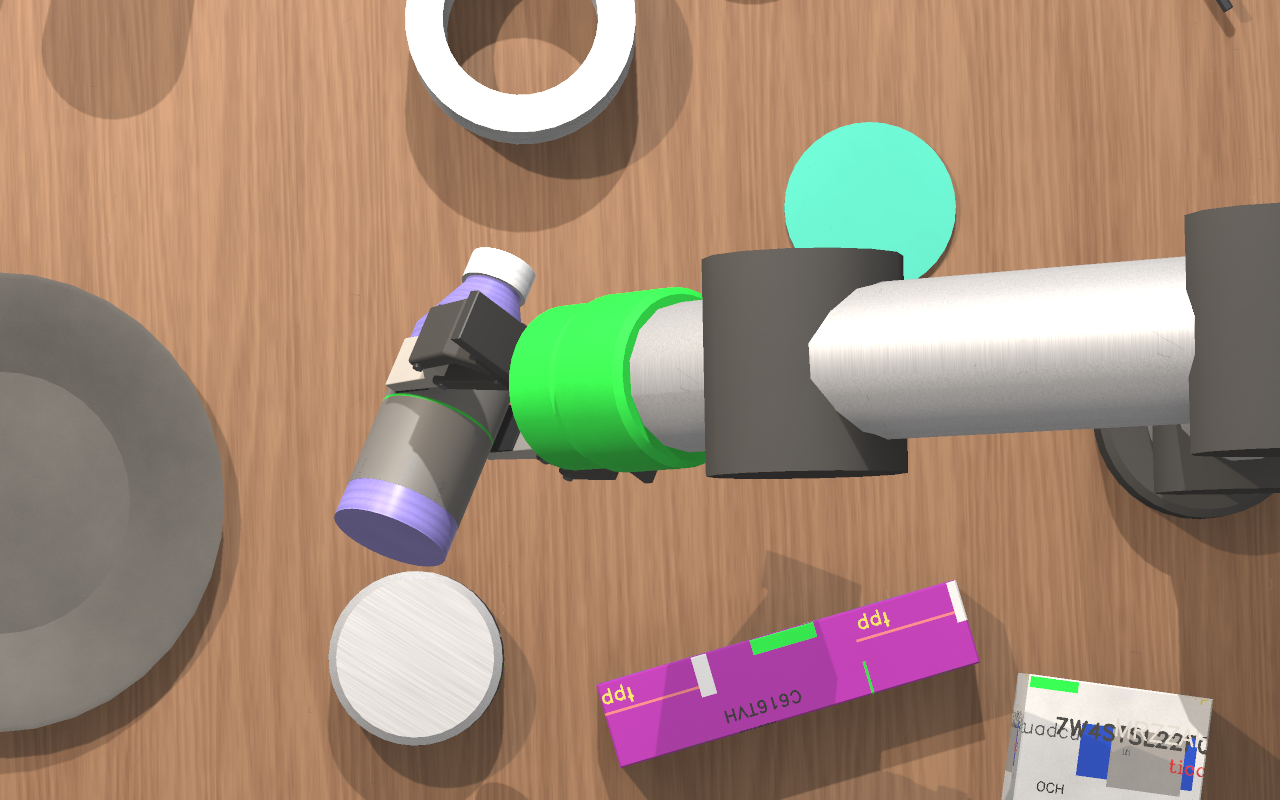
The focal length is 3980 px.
nearer the camera? the coaster at pixel (872, 195) or the bottle at pixel (431, 442) The bottle
How much is the distance from the point at (494, 473) to the bottle at pixel (431, 442) in metres? Approximately 0.28 meters
If I'm looking through this camera, how far away is the box at pixel (788, 673) in metres? Approximately 1.94 meters
Depth to the point at (533, 39), please. I need it in metres. Approximately 1.99 meters
I want to know how far the can at pixel (416, 658) is from the camera. I need it in metres. Approximately 1.94 meters
How far does the point at (461, 416) lie from the point of view of this shot in metres? Approximately 1.71 meters
